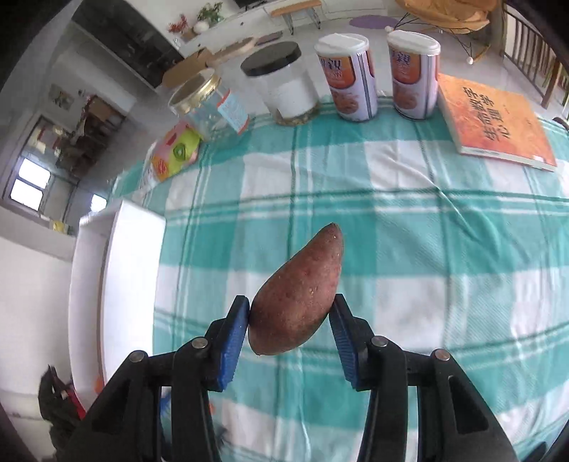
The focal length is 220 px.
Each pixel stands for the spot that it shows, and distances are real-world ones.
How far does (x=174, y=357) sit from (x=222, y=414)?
10.49 inches

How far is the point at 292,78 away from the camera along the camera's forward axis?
0.223 m

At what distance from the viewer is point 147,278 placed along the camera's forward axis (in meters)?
0.324

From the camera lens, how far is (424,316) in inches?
7.29

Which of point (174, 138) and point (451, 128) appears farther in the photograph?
point (174, 138)

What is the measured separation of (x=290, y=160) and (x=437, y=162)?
20.3cm

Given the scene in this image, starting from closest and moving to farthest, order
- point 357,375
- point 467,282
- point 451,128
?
1. point 357,375
2. point 467,282
3. point 451,128

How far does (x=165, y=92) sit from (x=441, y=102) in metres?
3.230

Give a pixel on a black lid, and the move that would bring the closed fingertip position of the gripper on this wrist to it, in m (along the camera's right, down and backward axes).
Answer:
[271, 58], offset (-0.021, -0.270, -0.072)

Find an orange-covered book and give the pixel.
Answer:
[493, 121]

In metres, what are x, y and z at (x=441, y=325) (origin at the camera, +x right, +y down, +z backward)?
(0.159, 0.084, -0.175)

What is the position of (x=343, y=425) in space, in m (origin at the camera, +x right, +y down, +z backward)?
(0.062, 0.207, -0.180)

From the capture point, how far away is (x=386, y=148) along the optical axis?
0.245 metres

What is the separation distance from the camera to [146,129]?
1.880 meters

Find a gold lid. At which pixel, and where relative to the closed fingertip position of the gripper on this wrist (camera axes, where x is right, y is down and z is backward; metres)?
(207, 91), offset (-0.115, -0.252, -0.108)

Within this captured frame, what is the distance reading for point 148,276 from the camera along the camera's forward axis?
0.327 metres

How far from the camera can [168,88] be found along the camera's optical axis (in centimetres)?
207.7

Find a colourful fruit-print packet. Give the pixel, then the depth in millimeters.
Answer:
[173,153], 364 millimeters

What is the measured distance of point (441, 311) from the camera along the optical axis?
17.9 cm

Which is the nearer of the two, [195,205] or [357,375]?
[357,375]

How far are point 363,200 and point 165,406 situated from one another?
0.434 metres
